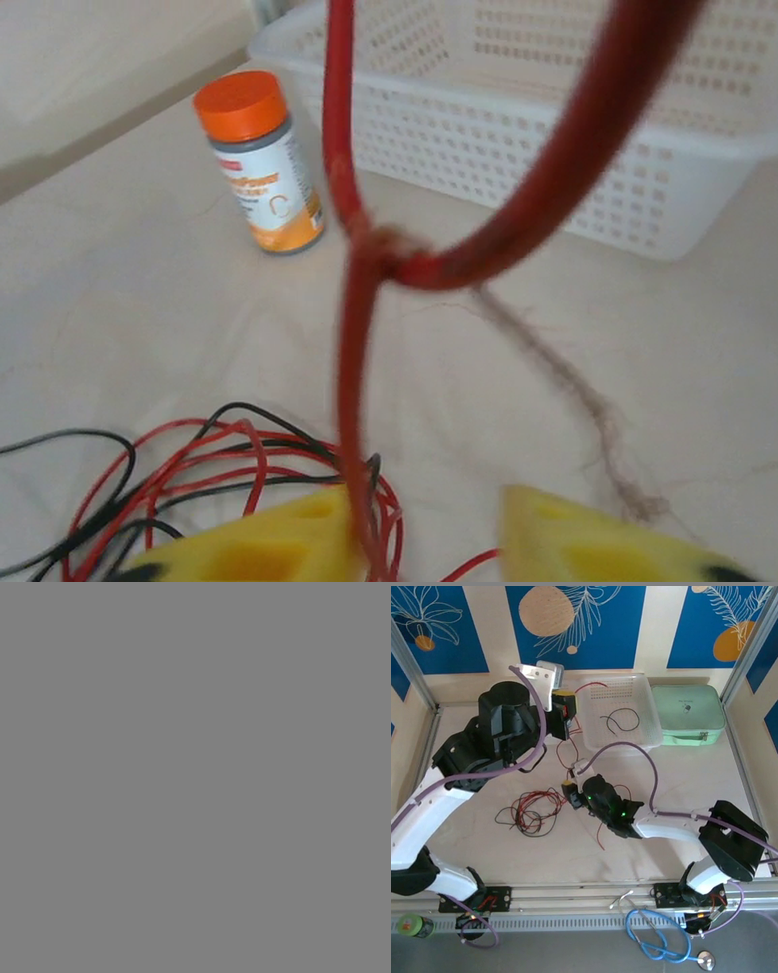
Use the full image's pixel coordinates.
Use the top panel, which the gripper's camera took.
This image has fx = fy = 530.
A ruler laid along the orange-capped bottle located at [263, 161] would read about 114 mm.
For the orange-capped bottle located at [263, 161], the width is 47 mm.
